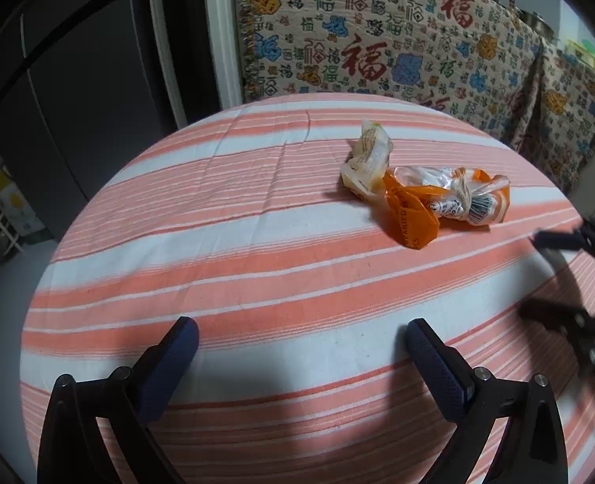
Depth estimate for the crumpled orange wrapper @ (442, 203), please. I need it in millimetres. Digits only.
125

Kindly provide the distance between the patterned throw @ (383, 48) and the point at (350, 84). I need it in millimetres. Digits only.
135

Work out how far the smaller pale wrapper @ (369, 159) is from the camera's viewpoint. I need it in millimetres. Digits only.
148

